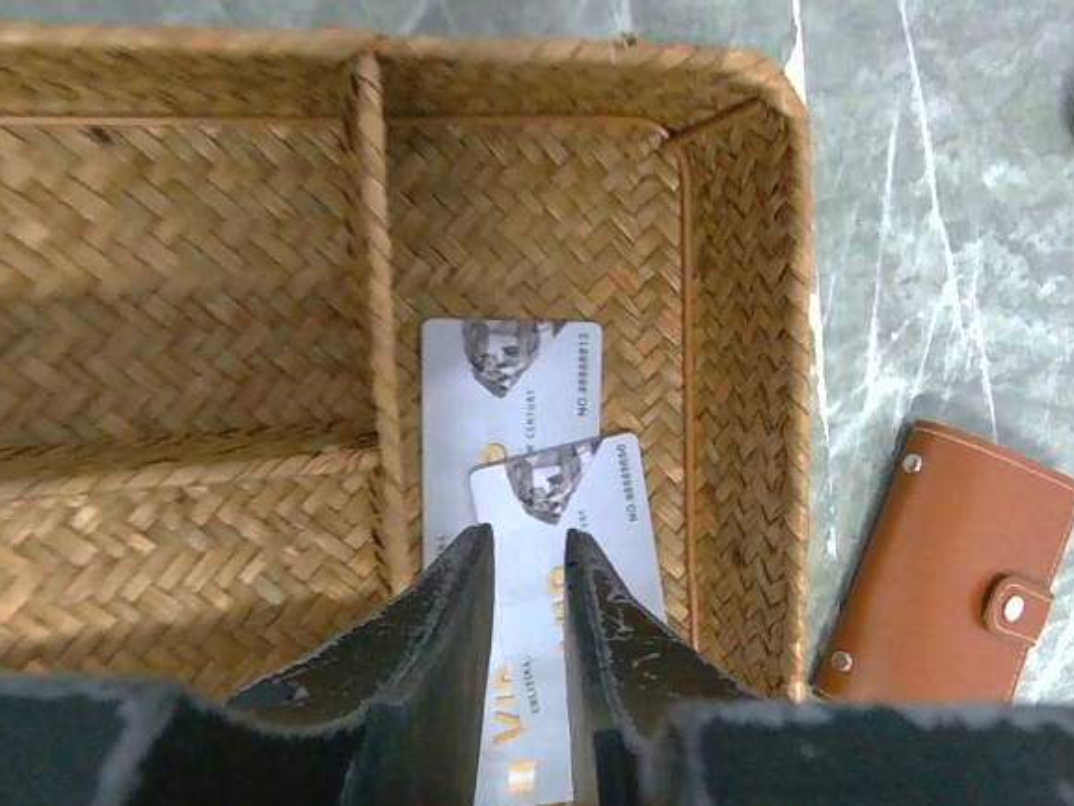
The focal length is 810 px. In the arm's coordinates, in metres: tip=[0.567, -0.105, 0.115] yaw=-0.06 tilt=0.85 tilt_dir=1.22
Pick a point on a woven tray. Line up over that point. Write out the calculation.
Woven tray: pixel (133, 231)
Going straight down, the gripper lands at: (445, 485)
Offset right in the picture ≈ -0.080 m
Offset up in the picture ≈ 0.066 m
Picture right, in the arm's axes = (cos(yaw), sin(yaw)) = (cos(-0.06), sin(-0.06)) = (0.998, -0.060)
Picture up, in the arm's axes = (-sin(yaw), cos(yaw)) = (0.060, 0.998)
Move = offset right × picture right + offset up × picture up = -0.080 × (0.998, -0.060) + 0.066 × (0.060, 0.998) = (-0.076, 0.071) m
Goal = tip + move = (0.567, -0.105) + (-0.076, 0.071) = (0.491, -0.034) m
Length of the move = √((-0.076)² + 0.071²) = 0.104 m
Lined up already (within 0.02 m)? 0.104 ≥ 0.02, so no
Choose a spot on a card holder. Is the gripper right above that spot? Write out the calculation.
Card holder: pixel (939, 626)
Going straight down, the gripper lands at: (445, 485)
Offset right in the picture ≈ 0.171 m
Offset up in the picture ≈ -0.053 m
Picture right, in the arm's axes = (cos(yaw), sin(yaw)) = (cos(-0.06), sin(-0.06)) = (0.998, -0.060)
Picture up, in the arm's axes = (-sin(yaw), cos(yaw)) = (0.060, 0.998)
Move = offset right × picture right + offset up × picture up = 0.171 × (0.998, -0.060) + (-0.053) × (0.060, 0.998) = (0.167, -0.063) m
Goal = tip + move = (0.567, -0.105) + (0.167, -0.063) = (0.734, -0.168) m
Length of the move = √(0.167² + (-0.063)²) = 0.178 m
Lined up (within 0.02 m)? 0.178 ≥ 0.02, so no
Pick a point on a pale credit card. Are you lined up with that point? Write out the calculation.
Pale credit card: pixel (512, 371)
Going straight down, the gripper lands at: (445, 485)
Offset right in the picture ≈ 0.020 m
Offset up in the picture ≈ 0.033 m
Picture right, in the arm's axes = (cos(yaw), sin(yaw)) = (cos(-0.06), sin(-0.06)) = (0.998, -0.060)
Picture up, in the arm's axes = (-sin(yaw), cos(yaw)) = (0.060, 0.998)
Move = offset right × picture right + offset up × picture up = 0.020 × (0.998, -0.060) + 0.033 × (0.060, 0.998) = (0.022, 0.032) m
Goal = tip + move = (0.567, -0.105) + (0.022, 0.032) = (0.589, -0.073) m
Length of the move = √(0.022² + 0.032²) = 0.039 m
Lined up (within 0.02 m)? 0.039 ≥ 0.02, so no
